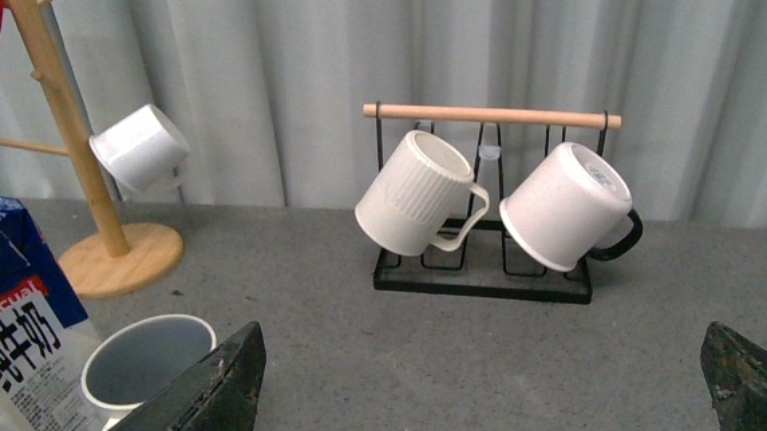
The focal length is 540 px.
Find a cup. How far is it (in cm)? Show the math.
Pixel: (423, 180)
Opposite edges: (390, 251), (459, 154)
Span in pixels = √((459 − 390)² + (251 − 154)²) = 119 px
True span ≈ 11.4 cm
Depth = focal length × true span / span in pixels = 540 × 11.4 / 119 = 51.7 cm
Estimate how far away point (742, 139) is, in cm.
65.8
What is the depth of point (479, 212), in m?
0.520
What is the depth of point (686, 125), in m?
0.629
